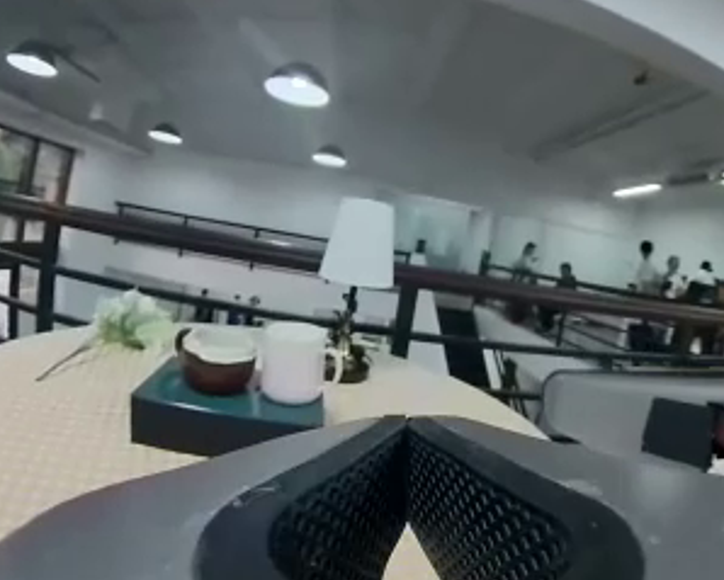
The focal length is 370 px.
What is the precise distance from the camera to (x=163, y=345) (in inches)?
28.56

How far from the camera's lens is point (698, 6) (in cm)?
98.9

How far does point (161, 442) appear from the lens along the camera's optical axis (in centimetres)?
42.0

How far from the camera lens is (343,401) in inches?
26.57

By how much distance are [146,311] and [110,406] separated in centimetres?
25.1

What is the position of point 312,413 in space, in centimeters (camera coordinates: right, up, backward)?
(-6.4, -15.9, -46.6)

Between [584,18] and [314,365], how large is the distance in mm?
1677

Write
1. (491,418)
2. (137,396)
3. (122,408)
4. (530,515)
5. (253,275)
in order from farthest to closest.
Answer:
(253,275), (491,418), (122,408), (137,396), (530,515)

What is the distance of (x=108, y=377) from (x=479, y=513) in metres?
0.658

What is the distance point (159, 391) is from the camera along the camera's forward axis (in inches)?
17.02

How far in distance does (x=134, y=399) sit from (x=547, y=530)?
0.470 metres

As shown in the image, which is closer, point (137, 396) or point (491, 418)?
point (137, 396)

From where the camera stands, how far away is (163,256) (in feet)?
19.893

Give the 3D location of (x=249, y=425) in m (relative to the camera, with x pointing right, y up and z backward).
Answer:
(-0.135, -0.164, -0.430)

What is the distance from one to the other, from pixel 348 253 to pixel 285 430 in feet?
1.231

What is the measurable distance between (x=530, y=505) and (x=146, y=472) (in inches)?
17.76

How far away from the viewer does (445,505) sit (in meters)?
0.090

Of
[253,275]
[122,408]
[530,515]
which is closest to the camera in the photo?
[530,515]

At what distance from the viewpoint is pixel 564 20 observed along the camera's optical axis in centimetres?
116.2

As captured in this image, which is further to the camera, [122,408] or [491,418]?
[491,418]

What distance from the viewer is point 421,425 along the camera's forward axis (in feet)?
0.353

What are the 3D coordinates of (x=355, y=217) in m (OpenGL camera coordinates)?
(-0.013, 0.144, -0.715)

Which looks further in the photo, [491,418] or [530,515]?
[491,418]
